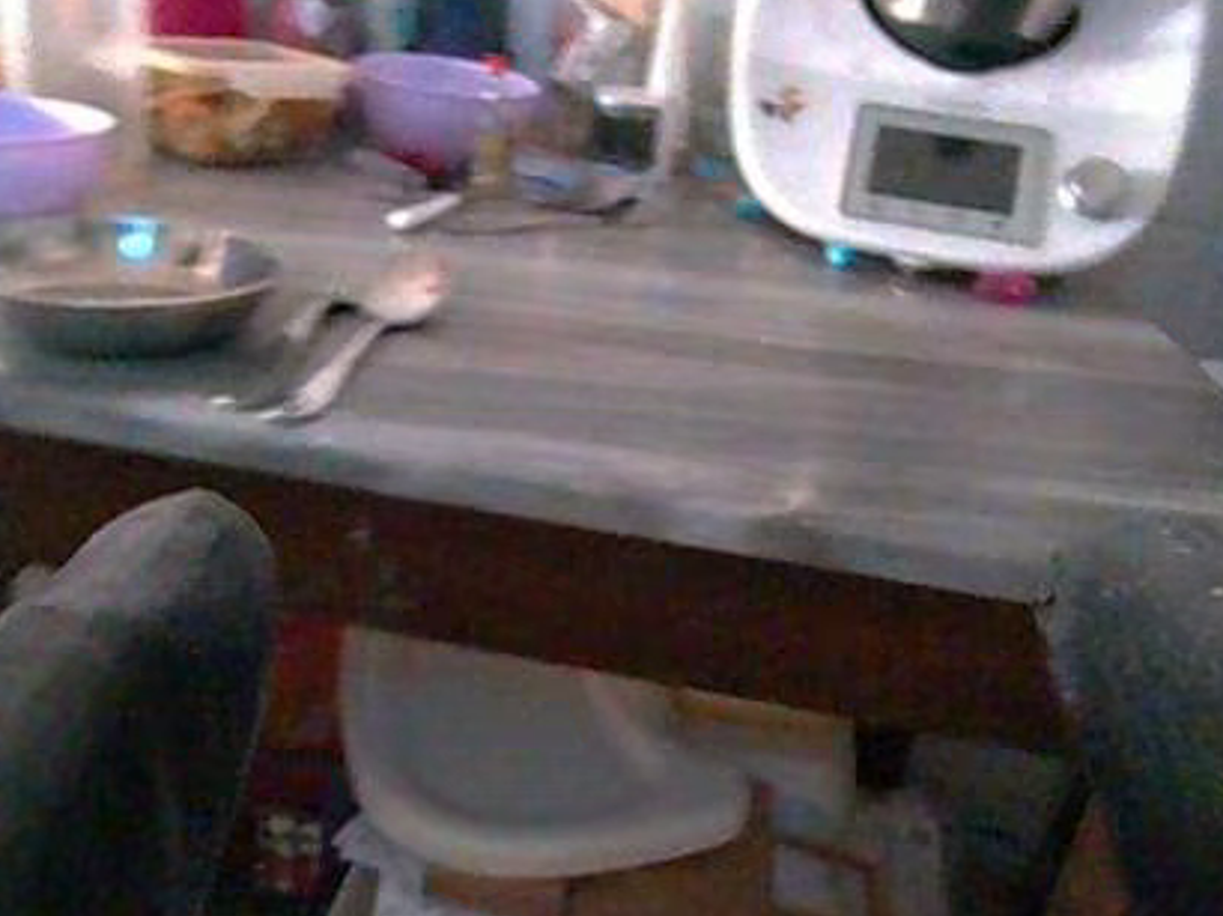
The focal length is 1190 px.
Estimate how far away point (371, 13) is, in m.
0.957
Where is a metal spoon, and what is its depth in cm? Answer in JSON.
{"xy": [413, 287], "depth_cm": 53.7}
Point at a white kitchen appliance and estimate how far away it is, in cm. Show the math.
Pixel: (970, 16)
Edge pixels: (735, 34), (1203, 34)
Apparent span = 1203 - 735 = 468 px
True span ≈ 27.6 cm
Depth = focal length · true span / apparent span = 1190 · 27.6 / 468 = 70.2 cm
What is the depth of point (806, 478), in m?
0.410
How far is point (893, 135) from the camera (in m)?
0.706
